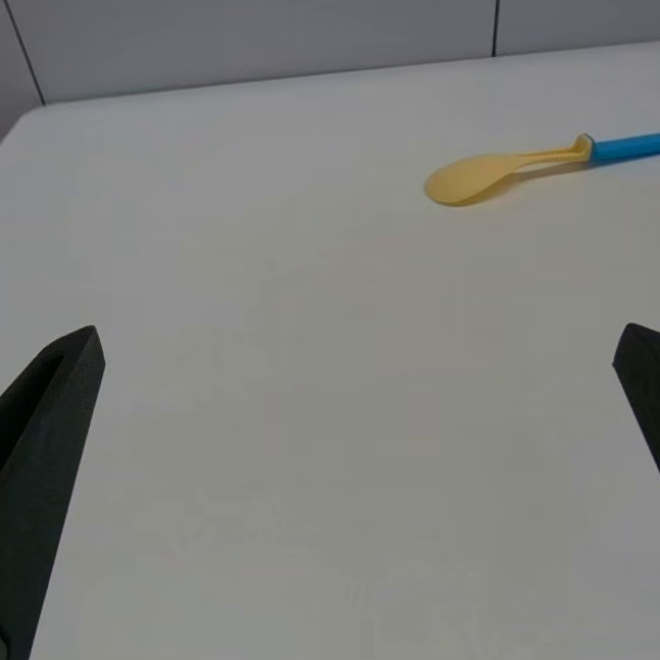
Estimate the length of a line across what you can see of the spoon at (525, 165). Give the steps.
True size ~ 15.4 cm
Endpoints: (424, 191), (653, 133)
Size in the image = sqrt((653 - 424)**2 + (191 - 133)**2) = 236 px
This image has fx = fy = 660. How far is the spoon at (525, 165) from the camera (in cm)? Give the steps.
Depth = focal length * true size / size in the image = 660 * 15.4 / 236 = 43.1 cm
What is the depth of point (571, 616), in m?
0.213
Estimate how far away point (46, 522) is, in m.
0.089
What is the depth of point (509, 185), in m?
0.413
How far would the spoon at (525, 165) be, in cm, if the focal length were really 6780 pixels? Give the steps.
Depth = focal length * true size / size in the image = 6780 * 15.4 / 236 = 442.4 cm
